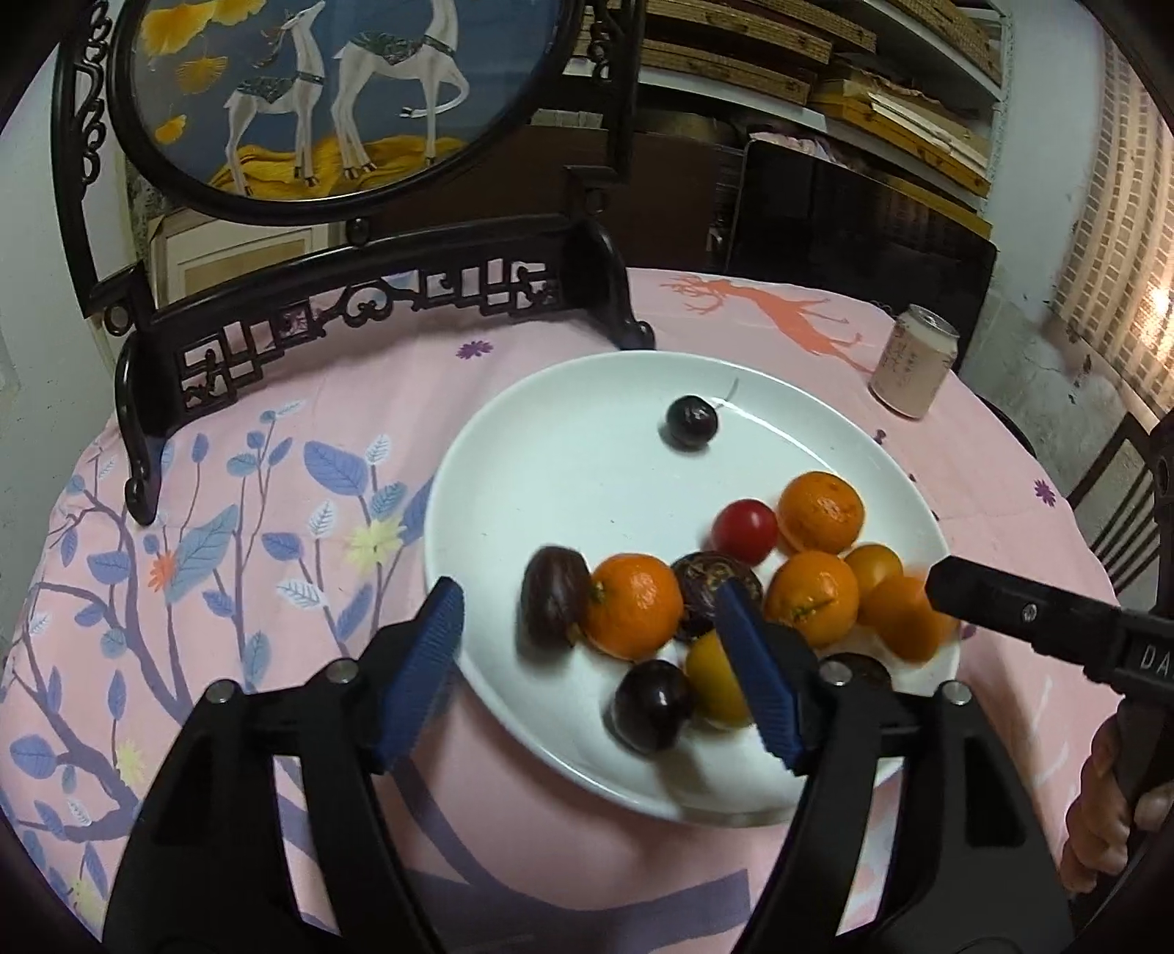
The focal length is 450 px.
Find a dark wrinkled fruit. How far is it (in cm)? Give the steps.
Position in the image: (556, 584)
Edge pixels: (546, 646), (563, 547)
Span in the image = √((563 − 546)² + (646 − 547)²) = 100 px
Real span ≈ 3.4 cm
Depth = focal length × real span ÷ span in the image = 450 × 3.4 ÷ 100 = 15.3 cm
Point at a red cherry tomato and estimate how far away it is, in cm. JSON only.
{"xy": [743, 534], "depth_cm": 17.9}
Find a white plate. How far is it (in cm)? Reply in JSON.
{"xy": [569, 461], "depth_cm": 23.0}
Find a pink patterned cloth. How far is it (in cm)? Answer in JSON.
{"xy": [283, 541], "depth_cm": 17.9}
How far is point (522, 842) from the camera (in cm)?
10.9
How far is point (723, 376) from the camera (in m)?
0.271
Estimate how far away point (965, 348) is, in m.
1.073
